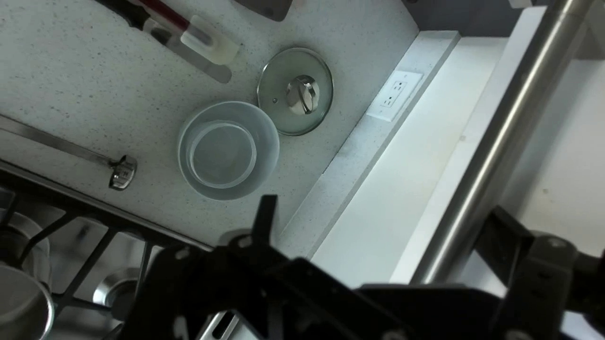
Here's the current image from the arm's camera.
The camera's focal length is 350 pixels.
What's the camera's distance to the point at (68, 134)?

About 515 mm from the camera.

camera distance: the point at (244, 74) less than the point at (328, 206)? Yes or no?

Yes.

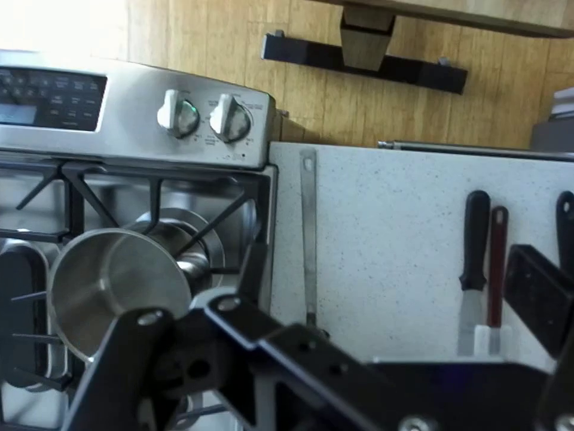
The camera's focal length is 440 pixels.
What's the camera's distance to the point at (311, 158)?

About 595 mm from the camera.

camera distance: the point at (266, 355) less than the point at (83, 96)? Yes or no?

Yes.

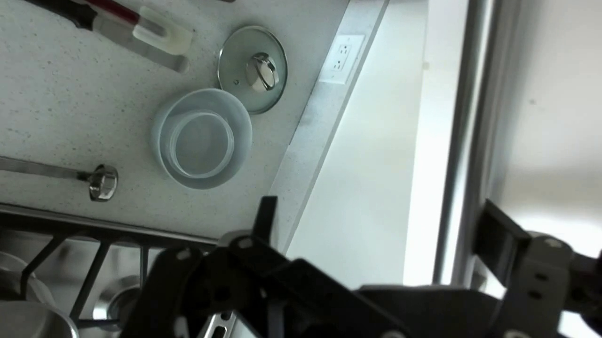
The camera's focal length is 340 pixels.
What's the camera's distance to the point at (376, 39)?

About 803 mm from the camera.

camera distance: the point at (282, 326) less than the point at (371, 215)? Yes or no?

Yes.

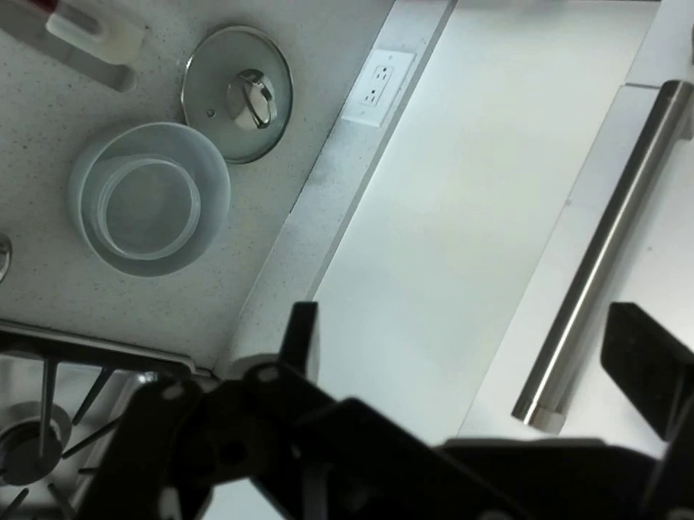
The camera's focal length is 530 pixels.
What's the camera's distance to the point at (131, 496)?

About 82 mm from the camera.

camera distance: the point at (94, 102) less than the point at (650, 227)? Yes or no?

No.

